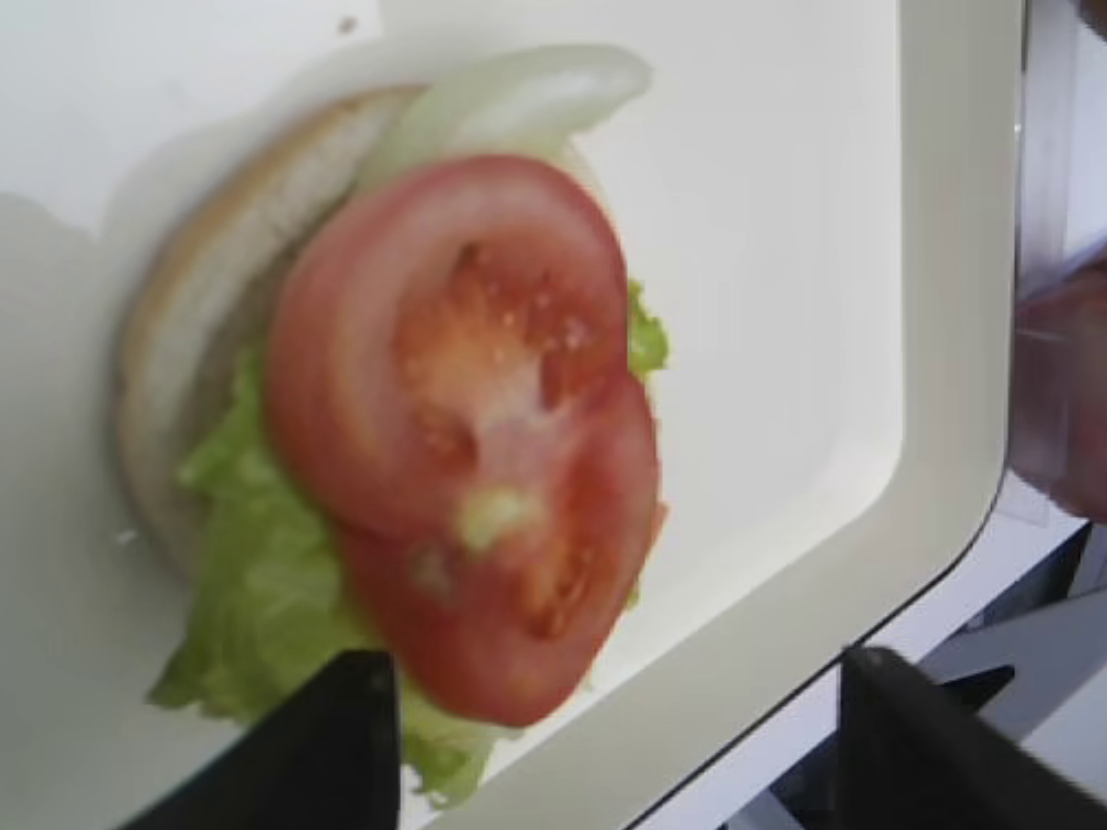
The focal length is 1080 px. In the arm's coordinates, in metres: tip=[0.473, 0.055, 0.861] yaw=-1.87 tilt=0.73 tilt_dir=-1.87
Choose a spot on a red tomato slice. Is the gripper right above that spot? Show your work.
Red tomato slice: at (450, 329)
Spot straight below the gripper: (416, 597)
Gap right in the image ≈ 0.010 m
Gap up in the image ≈ 0.036 m
Image right, in the arm's axes = (cos(yaw), sin(yaw)) = (cos(-1.87), sin(-1.87)) = (-0.295, -0.956)
Image up, in the arm's axes = (-sin(yaw), cos(yaw)) = (0.956, -0.295)
Move = gap right × image right + gap up × image up = 0.010 × (-0.295, -0.956) + 0.036 × (0.956, -0.295) = (0.031, -0.020) m
Target = tip + move = (0.473, 0.055) + (0.031, -0.020) = (0.504, 0.035) m
Length of the move = √(0.031² + (-0.020)²) = 0.037 m
Lined up (within 0.02 m)? 0.037 ≥ 0.02, so no
